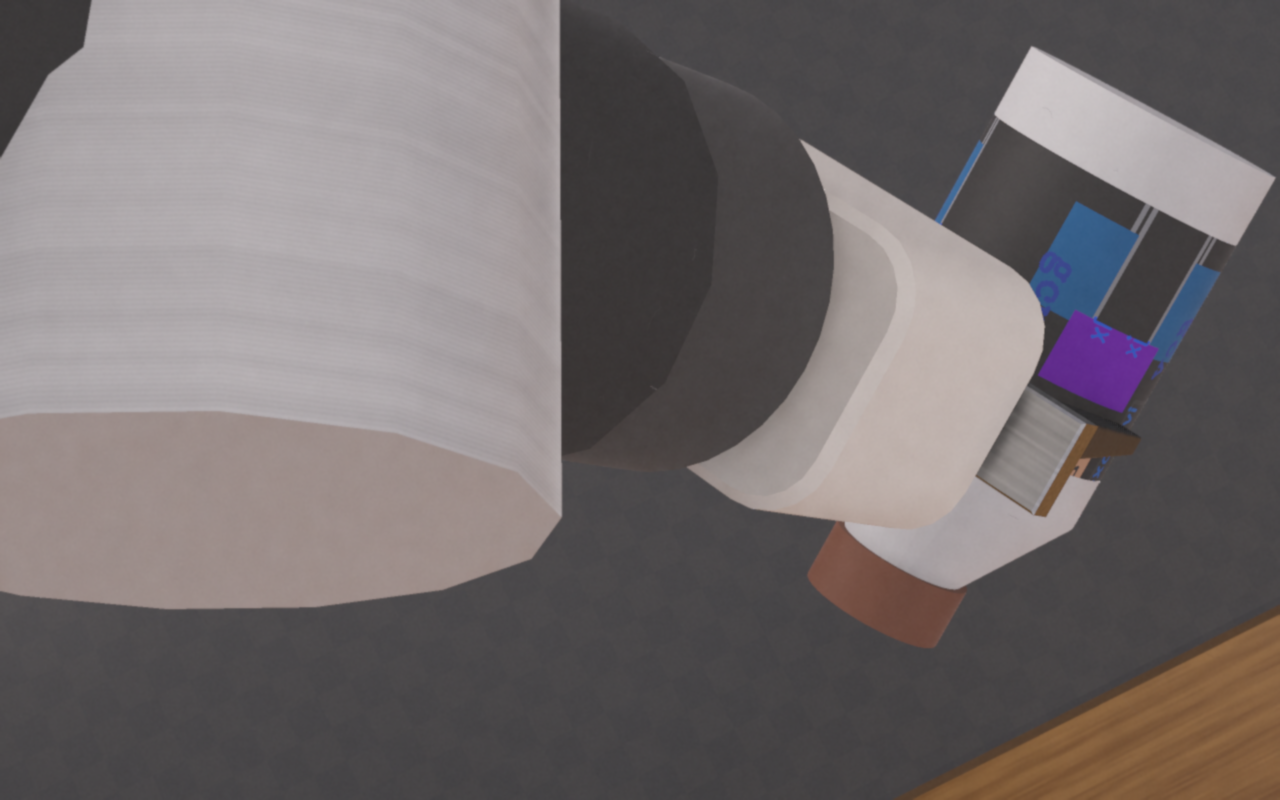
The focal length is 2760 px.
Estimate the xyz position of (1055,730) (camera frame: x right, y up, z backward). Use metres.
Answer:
(0.262, -0.208, -1.739)

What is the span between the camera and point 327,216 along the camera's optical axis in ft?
1.02

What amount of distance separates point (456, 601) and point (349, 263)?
0.52 m

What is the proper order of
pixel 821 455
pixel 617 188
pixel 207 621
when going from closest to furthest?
1. pixel 617 188
2. pixel 821 455
3. pixel 207 621

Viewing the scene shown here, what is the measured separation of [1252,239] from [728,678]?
21.7cm

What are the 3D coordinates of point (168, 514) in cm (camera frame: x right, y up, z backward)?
(-5.8, -1.4, -33.7)

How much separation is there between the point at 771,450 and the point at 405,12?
0.436 feet

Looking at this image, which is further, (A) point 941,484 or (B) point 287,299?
(A) point 941,484

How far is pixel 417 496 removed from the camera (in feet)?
1.09

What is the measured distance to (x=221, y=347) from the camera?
0.985 feet

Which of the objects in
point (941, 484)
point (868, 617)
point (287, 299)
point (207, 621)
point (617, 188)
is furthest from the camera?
point (207, 621)

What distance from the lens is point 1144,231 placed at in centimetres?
52.2

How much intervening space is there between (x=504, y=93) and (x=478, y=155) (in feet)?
0.04

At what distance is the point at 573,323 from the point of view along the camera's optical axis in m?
0.37

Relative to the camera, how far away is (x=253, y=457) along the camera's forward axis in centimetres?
31.5

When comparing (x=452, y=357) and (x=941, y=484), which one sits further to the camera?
(x=941, y=484)

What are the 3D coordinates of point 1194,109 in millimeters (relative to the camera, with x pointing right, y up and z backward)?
(177, 92, -879)

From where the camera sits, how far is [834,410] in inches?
16.90

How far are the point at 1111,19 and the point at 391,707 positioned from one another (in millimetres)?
318

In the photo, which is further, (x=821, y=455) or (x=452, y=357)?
(x=821, y=455)

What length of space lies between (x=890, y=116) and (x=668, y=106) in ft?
1.62

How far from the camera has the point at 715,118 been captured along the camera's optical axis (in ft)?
1.35

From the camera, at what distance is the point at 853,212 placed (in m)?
0.43
